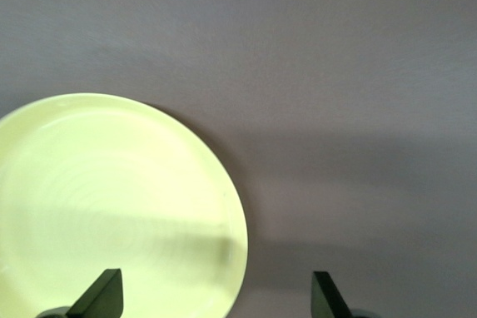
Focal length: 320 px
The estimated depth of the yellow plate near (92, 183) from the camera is 211 mm.
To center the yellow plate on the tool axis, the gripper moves 87 mm left and 40 mm up.
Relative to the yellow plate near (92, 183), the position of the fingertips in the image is lower.
